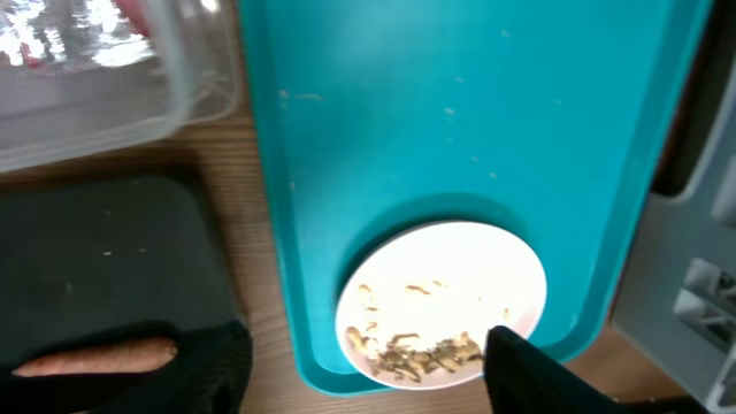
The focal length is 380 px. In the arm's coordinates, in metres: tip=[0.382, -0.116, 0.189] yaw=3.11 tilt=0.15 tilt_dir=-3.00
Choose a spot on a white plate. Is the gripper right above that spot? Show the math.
White plate: at (443, 286)
Where the gripper would land: (328, 143)
Error right in the image ≈ 0.096 m
Error up in the image ≈ -0.129 m
Image right, in the arm's axes = (cos(yaw), sin(yaw)) = (cos(3.11), sin(3.11)) = (-1.000, 0.032)
Image up, in the arm's axes = (-sin(yaw), cos(yaw)) = (-0.032, -1.000)
Move = error right × image right + error up × image up = 0.096 × (-1.000, 0.032) + (-0.129) × (-0.032, -1.000) = (-0.092, 0.132) m
Goal = tip + move = (0.382, -0.116) + (-0.092, 0.132) = (0.290, 0.016) m
Length of the move = √((-0.092)² + 0.132²) = 0.161 m
Lined up (within 0.02 m)? 0.161 ≥ 0.02, so no
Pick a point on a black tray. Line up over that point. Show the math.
Black tray: at (115, 253)
Where the gripper would land: (328, 143)
Error right in the image ≈ -0.166 m
Error up in the image ≈ -0.081 m
Image right, in the arm's axes = (cos(yaw), sin(yaw)) = (cos(3.11), sin(3.11)) = (-1.000, 0.032)
Image up, in the arm's axes = (-sin(yaw), cos(yaw)) = (-0.032, -1.000)
Move = error right × image right + error up × image up = -0.166 × (-1.000, 0.032) + (-0.081) × (-0.032, -1.000) = (0.169, 0.076) m
Goal = tip + move = (0.382, -0.116) + (0.169, 0.076) = (0.551, -0.040) m
Length of the move = √(0.169² + 0.076²) = 0.185 m
Lined up before the move (within 0.02 m)? 0.185 ≥ 0.02, so no
